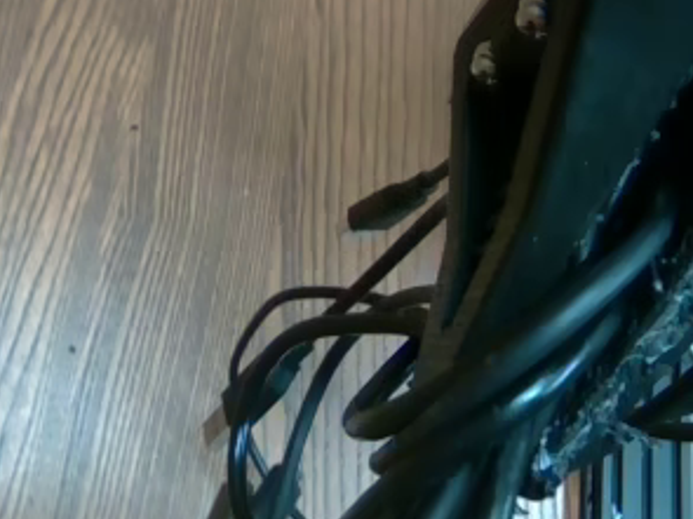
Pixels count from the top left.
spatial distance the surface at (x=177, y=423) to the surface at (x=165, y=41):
227 mm.
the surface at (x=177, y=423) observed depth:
390 mm.
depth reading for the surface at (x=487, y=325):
103 mm.
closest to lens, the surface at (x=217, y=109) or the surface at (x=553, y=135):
The surface at (x=553, y=135).
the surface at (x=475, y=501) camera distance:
101 mm.
